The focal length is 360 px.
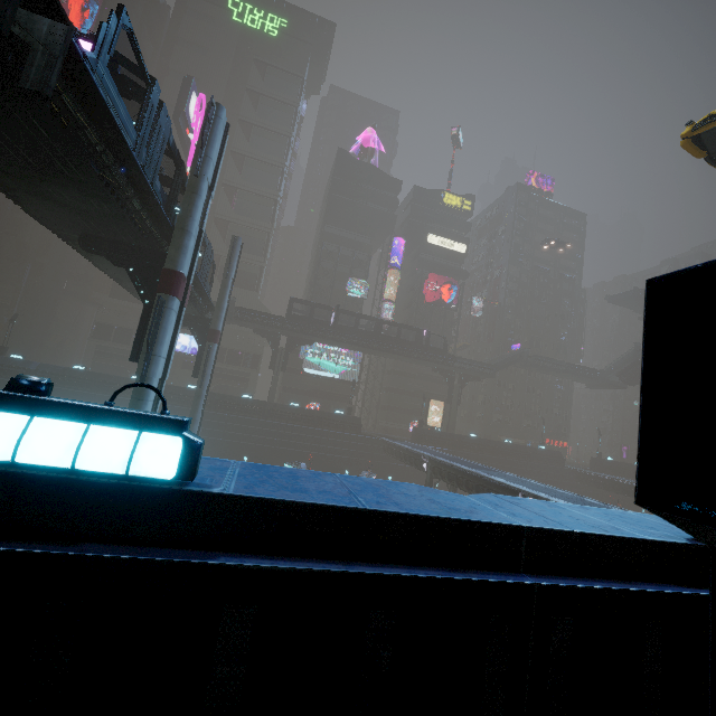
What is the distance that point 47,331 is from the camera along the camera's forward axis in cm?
5212

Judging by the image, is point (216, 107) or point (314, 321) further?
point (314, 321)

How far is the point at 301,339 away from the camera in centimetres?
4781

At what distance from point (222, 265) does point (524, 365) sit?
1984 inches

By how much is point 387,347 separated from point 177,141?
47.8 metres

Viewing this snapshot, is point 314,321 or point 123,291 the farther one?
point 123,291

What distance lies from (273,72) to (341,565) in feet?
267

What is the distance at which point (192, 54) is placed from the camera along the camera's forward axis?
59.3 m

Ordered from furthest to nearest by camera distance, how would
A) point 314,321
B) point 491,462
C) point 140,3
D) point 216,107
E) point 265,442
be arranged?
point 140,3 > point 491,462 > point 314,321 > point 265,442 > point 216,107

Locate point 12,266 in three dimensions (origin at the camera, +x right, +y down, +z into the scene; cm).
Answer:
(-4691, -1239, 4866)

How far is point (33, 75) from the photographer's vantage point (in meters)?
6.75

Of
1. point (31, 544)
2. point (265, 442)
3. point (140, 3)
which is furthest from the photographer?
point (140, 3)

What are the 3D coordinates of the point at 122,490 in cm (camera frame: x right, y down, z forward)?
(-142, 80, 217)

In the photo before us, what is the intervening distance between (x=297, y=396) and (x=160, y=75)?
5920 cm

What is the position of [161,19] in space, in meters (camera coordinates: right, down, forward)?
(-36.06, -62.15, 65.75)

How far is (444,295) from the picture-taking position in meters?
60.2

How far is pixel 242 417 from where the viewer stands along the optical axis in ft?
136

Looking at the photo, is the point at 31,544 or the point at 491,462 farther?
the point at 491,462

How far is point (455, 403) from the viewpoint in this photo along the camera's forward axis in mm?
52000

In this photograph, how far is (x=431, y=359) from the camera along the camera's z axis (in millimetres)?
49469

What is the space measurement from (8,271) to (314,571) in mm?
67725

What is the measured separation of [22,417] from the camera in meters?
2.07

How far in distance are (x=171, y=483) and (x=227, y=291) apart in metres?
29.1
